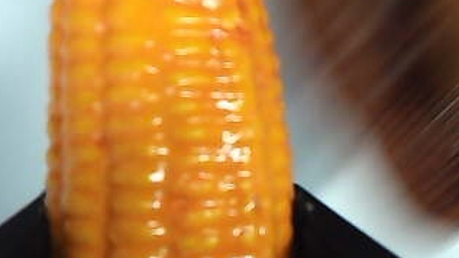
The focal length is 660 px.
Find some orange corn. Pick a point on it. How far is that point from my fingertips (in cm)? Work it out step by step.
Where the fingertips would meet: pixel (174, 209), depth ~ 13.3 cm
Orange corn: pixel (165, 132), depth ~ 10.2 cm
Ahead = object depth - fingertip depth = 10.2 - 13.3 = -3.1 cm
Right of the fingertips ~ -0.1 cm
Down from the fingertips ~ -1.8 cm
Straight-line distance = sqrt(ahead**2 + right**2 + down**2) = sqrt((-3.1)**2 + (-0.1)**2 + (-1.8)**2) = 3.6 cm
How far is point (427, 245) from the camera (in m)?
0.366
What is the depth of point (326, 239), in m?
0.106
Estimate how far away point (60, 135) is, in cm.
11.1
